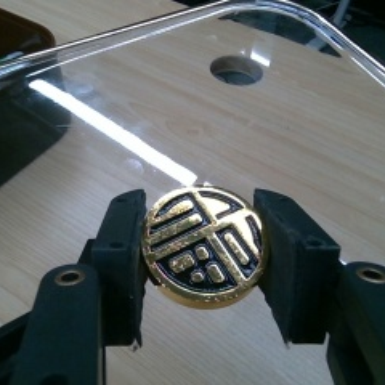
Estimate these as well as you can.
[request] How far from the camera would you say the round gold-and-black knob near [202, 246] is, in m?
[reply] About 0.088 m.
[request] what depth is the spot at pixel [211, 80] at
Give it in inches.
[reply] The depth is 12.6 in.
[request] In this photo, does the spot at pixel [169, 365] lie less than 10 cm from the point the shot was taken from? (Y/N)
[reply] N.
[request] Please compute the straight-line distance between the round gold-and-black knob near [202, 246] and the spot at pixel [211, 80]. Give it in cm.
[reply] About 26.1 cm, straight-line.
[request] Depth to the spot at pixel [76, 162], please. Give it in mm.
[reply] The spot at pixel [76, 162] sits about 247 mm away.
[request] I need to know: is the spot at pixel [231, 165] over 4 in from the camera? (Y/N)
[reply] Y.
